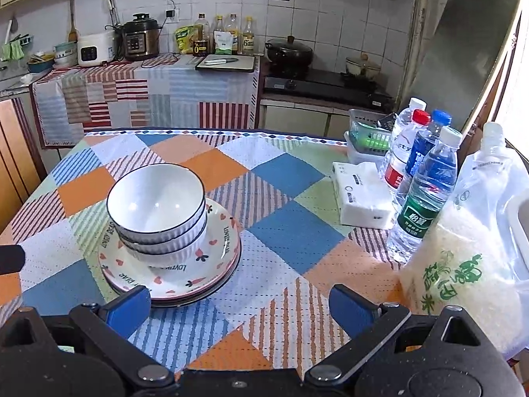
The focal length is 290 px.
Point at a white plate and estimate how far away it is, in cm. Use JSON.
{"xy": [192, 276], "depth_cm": 37.5}
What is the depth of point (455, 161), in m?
0.307
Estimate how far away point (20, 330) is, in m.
0.066
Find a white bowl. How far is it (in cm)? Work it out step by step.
Location: (155, 204)
Opposite edges: (112, 220), (202, 184)
Size in the image = sqrt((202 - 112)^2 + (220 - 184)^2) = 97 px
Real size: about 11.4 cm
Depth = focal length * real size / size in the image = 290 * 11.4 / 97 = 34.1 cm
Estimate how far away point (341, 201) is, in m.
0.480
